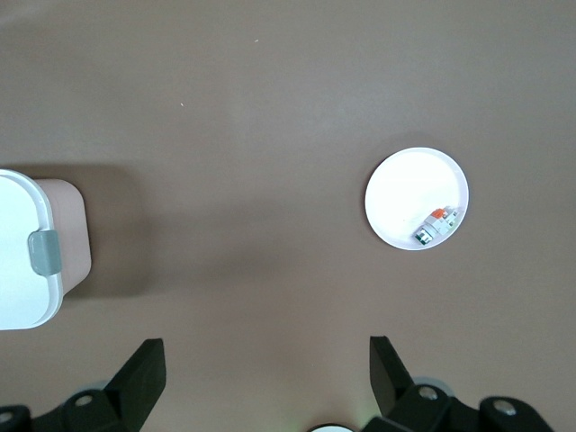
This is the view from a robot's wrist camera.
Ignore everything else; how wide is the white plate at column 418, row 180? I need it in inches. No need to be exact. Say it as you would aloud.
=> seven inches
